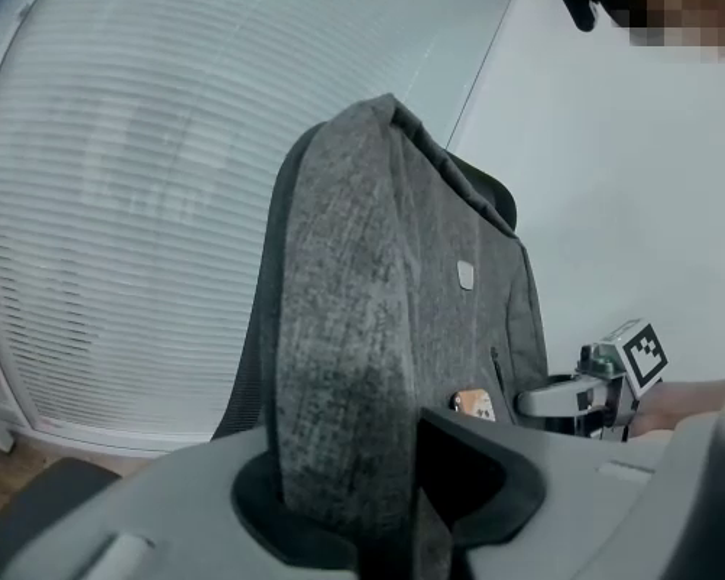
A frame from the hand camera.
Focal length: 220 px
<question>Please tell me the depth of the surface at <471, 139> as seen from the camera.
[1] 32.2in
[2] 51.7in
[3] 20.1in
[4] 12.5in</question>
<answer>[3]</answer>
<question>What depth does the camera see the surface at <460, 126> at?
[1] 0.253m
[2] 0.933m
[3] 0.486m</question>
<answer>[3]</answer>
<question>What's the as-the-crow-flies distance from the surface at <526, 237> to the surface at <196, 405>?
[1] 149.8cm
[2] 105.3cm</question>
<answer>[2]</answer>
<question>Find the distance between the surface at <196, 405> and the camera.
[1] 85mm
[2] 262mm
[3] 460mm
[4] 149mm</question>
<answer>[3]</answer>
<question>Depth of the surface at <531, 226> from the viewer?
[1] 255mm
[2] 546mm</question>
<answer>[2]</answer>
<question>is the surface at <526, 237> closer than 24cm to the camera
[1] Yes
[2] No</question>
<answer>[2]</answer>
